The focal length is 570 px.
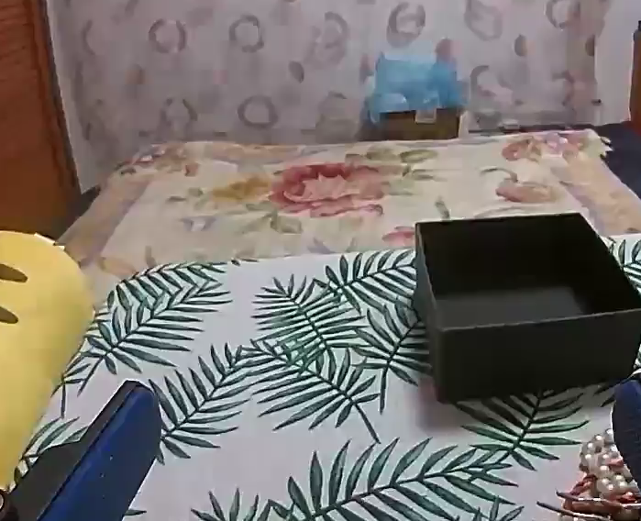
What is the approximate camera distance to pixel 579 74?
207.0cm

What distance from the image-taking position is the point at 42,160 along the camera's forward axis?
1.211 meters

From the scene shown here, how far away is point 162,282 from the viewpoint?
0.474 meters

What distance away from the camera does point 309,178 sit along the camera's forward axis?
137.7 centimetres

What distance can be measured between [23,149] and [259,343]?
3.299ft

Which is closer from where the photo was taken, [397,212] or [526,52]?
[397,212]

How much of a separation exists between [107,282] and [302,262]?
0.552 meters

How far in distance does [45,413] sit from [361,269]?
27.0cm

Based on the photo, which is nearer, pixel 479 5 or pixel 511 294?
pixel 511 294

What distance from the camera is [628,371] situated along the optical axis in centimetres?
31.0

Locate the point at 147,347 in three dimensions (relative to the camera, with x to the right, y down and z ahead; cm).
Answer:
(-12.8, 6.4, 39.9)

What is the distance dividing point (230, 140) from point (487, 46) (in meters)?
1.113

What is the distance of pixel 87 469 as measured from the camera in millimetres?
86

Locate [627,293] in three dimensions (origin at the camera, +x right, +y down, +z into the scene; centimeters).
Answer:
(19.0, 2.3, 31.4)

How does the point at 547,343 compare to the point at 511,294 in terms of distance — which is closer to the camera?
the point at 547,343

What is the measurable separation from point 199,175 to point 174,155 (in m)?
0.140

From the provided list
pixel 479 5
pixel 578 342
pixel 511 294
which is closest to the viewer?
pixel 578 342

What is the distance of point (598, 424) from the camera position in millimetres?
289

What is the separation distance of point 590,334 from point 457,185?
3.382ft

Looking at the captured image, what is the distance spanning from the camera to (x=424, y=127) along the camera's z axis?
78.27 inches

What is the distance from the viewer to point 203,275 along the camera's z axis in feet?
1.563

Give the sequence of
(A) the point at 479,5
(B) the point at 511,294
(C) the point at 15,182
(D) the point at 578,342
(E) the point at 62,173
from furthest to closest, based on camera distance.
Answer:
1. (A) the point at 479,5
2. (E) the point at 62,173
3. (C) the point at 15,182
4. (B) the point at 511,294
5. (D) the point at 578,342

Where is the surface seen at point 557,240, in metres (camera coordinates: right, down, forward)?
(0.177, -0.014, 0.398)
